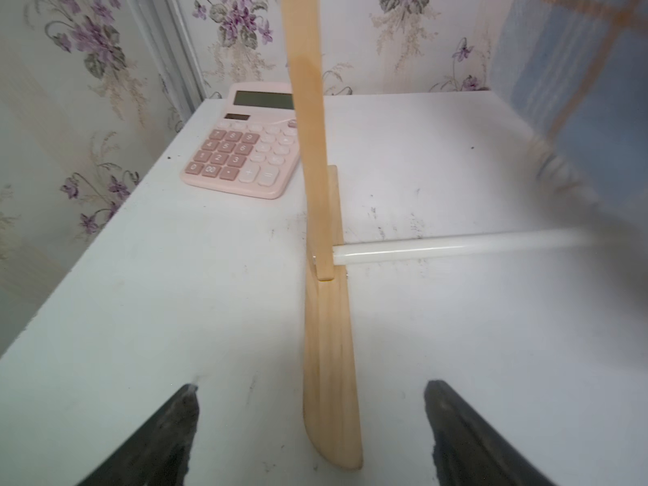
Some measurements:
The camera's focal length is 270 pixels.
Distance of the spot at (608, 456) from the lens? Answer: 5.2 in
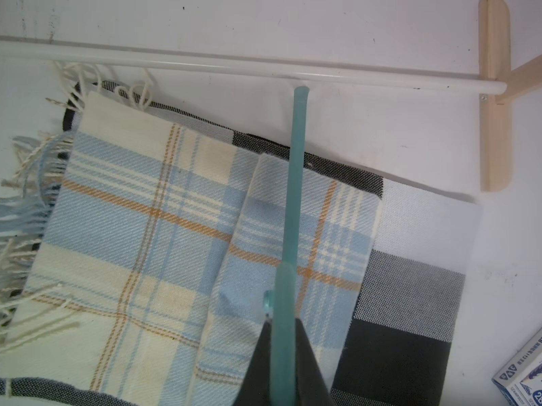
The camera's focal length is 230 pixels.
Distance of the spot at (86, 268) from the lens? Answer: 8.8 in
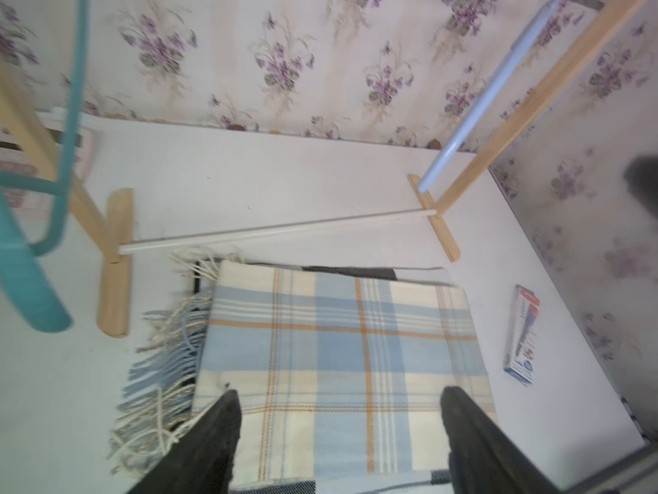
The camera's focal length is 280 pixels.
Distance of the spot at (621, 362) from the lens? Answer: 22.9 in
